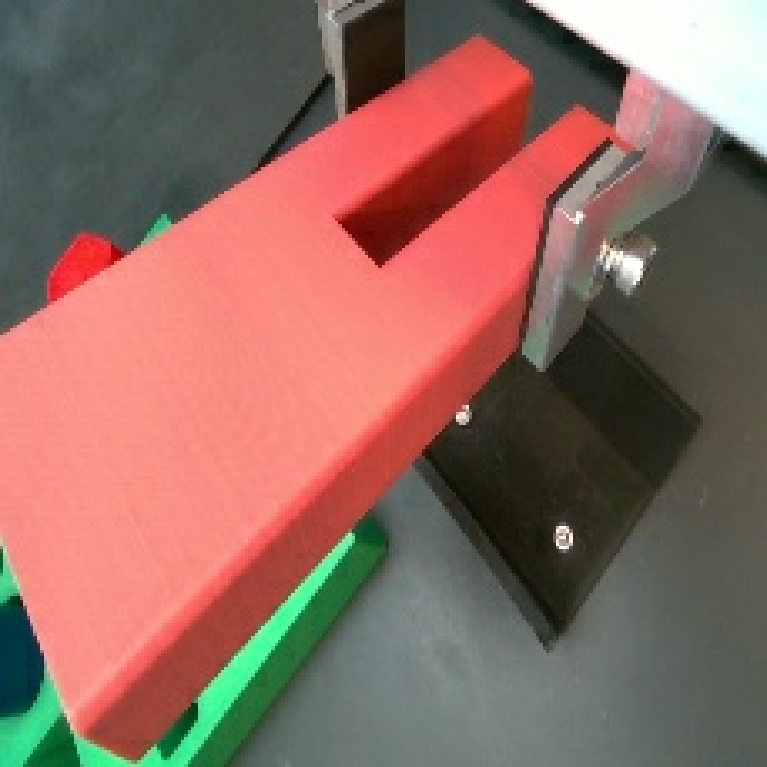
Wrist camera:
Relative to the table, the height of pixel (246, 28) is 5 cm.
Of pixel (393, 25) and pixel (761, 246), pixel (393, 25) is higher.
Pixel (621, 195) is 20 cm above the table.
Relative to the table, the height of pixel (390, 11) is 19 cm.
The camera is 30 cm above the table.
